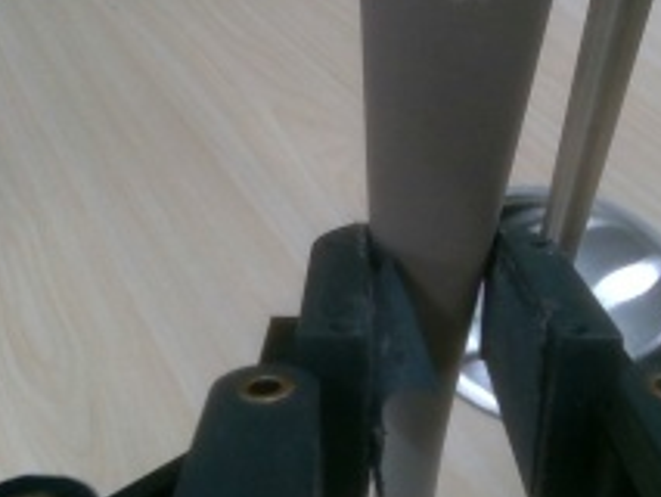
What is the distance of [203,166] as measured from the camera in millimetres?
404

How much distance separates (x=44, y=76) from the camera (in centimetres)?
47.5

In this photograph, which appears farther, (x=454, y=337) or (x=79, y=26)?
(x=79, y=26)

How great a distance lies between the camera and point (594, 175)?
260 mm

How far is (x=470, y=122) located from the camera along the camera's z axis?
0.242ft

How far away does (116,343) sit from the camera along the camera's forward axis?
33.2cm

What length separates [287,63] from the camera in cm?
46.5

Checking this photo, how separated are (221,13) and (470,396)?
13.90 inches

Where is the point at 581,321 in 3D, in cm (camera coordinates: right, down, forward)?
(2.8, 0.8, 7.3)

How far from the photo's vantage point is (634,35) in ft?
0.70

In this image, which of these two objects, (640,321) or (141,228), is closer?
(640,321)

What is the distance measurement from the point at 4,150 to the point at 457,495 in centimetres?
33.8

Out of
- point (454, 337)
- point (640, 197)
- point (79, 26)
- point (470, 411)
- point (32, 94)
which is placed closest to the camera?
point (454, 337)

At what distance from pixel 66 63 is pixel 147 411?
0.942 ft

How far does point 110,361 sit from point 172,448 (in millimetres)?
57

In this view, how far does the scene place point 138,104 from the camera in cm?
44.7

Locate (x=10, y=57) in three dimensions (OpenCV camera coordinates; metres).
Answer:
(-0.229, -0.138, 0.492)

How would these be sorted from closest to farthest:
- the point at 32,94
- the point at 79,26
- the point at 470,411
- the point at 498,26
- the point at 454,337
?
the point at 498,26 < the point at 454,337 < the point at 470,411 < the point at 32,94 < the point at 79,26

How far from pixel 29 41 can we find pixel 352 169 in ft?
0.92

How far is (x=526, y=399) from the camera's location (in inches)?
3.09

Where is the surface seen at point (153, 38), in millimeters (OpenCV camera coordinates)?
(-128, -153, 495)

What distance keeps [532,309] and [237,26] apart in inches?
18.24

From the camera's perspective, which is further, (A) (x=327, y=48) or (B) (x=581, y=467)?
(A) (x=327, y=48)
